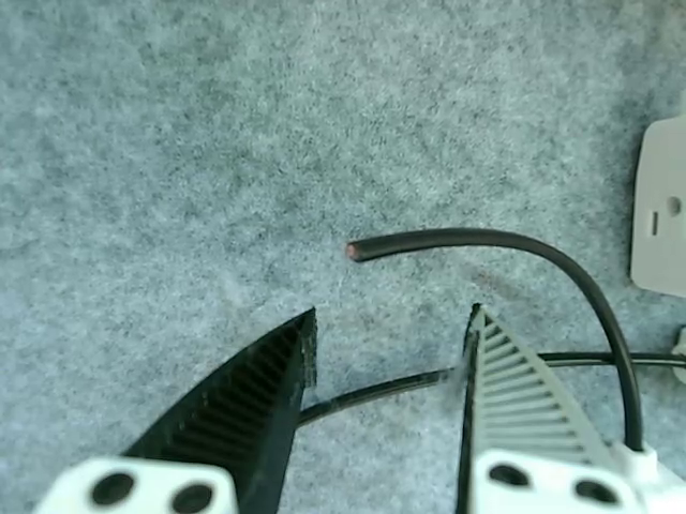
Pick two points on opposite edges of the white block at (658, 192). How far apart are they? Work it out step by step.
Real size ≈ 4.8 cm
Endpoints: (658, 121), (658, 291)
Size in pixels = 291 - 121 = 170 px
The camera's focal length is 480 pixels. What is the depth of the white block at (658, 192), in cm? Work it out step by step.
Distance from the camera = focal length * real size / size in pixels = 480 * 4.8 / 170 = 13.6 cm
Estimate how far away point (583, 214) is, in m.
0.144
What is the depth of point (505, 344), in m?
0.112
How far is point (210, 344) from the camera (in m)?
0.136
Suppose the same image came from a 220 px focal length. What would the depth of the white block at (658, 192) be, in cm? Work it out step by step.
Distance from the camera = focal length * real size / size in pixels = 220 * 4.8 / 170 = 6.2 cm
